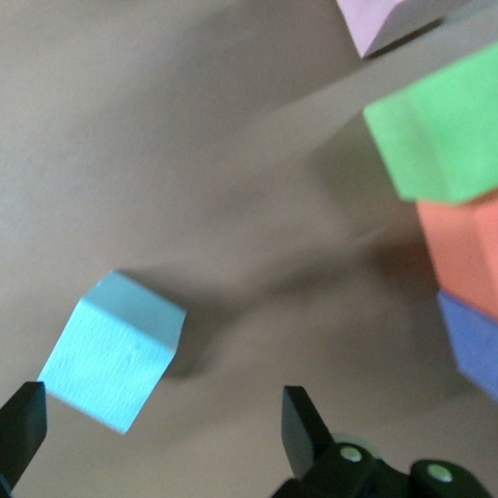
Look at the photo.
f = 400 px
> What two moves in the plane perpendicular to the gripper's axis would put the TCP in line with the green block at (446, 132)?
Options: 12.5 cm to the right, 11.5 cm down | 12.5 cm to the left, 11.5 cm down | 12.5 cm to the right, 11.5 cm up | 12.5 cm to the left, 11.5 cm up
12.5 cm to the right, 11.5 cm up
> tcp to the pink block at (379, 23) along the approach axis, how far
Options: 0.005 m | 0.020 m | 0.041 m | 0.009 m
0.041 m
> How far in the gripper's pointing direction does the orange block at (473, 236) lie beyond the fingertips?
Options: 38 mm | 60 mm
38 mm
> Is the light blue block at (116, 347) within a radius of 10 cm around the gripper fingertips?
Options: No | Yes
Yes
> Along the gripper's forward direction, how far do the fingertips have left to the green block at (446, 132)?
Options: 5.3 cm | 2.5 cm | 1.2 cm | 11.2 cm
2.5 cm
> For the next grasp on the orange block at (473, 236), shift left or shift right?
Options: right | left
right
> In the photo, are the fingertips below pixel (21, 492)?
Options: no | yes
no
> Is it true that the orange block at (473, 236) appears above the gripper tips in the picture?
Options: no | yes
yes
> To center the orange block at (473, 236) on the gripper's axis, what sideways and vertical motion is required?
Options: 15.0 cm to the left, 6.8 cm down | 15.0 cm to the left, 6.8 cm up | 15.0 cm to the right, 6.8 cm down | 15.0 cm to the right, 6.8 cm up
15.0 cm to the right, 6.8 cm up
